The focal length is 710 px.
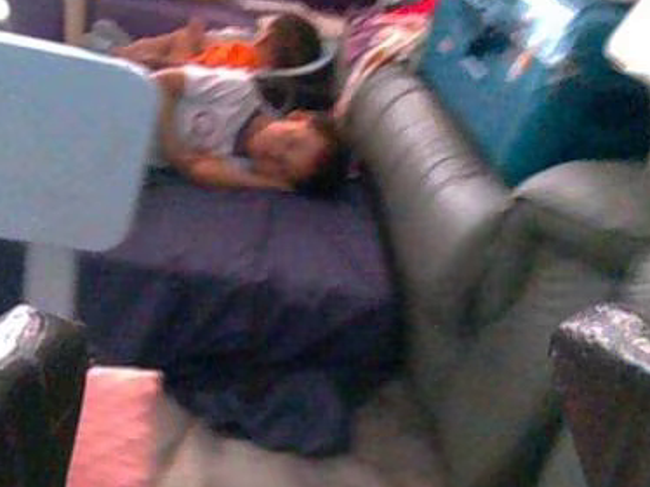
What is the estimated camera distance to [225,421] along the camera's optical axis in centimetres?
110.3

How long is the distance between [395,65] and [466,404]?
79.2 cm

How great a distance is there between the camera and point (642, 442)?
3.27 inches

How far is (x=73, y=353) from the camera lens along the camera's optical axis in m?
0.095

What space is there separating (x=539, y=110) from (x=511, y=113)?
7.1 cm

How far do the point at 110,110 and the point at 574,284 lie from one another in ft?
1.759

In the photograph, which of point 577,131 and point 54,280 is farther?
point 577,131

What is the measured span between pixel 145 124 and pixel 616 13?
2.093 ft

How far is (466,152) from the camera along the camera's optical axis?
44.25 inches

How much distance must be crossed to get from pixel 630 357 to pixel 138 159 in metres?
0.608

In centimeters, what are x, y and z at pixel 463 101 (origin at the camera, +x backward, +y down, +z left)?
(-123.5, -23.8, -23.2)

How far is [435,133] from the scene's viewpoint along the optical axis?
4.003 ft

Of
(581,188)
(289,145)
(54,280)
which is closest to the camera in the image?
(54,280)

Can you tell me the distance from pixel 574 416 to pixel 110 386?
622mm

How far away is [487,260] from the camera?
3.077 ft

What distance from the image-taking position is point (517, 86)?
3.396ft

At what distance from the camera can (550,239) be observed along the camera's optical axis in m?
0.855

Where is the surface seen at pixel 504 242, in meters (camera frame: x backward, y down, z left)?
(-0.916, 0.000, -0.226)

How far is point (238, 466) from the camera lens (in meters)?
1.044

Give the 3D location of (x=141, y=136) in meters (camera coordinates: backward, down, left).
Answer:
(-0.643, -0.098, 0.169)

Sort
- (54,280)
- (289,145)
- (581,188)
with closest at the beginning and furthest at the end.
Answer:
(54,280) < (581,188) < (289,145)

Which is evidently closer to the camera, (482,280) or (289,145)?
(482,280)

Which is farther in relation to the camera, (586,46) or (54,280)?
(586,46)
